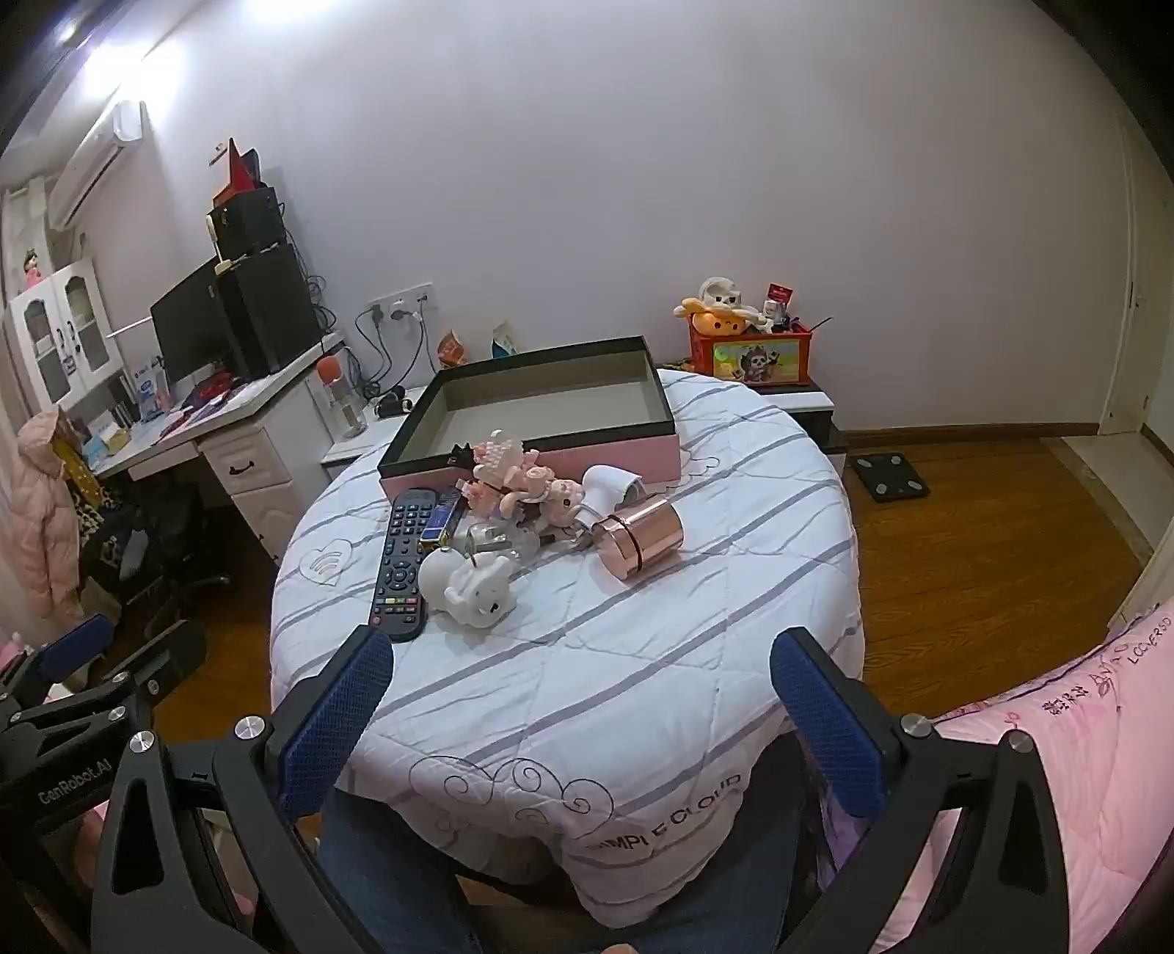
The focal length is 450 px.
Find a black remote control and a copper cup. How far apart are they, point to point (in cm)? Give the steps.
Black remote control: pixel (397, 607), depth ≈ 32.1 cm
Copper cup: pixel (633, 538), depth ≈ 30.5 cm
Offset in the image plane ≈ 18.5 cm
Depth offset = 32.1 - 30.5 = 1.6 cm
Distance = sqrt(offset in the image plane^2 + depth offset^2) = sqrt(18.5^2 + 1.6^2) = 18.6 cm
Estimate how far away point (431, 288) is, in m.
1.260
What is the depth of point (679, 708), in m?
0.238
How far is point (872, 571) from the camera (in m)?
1.099
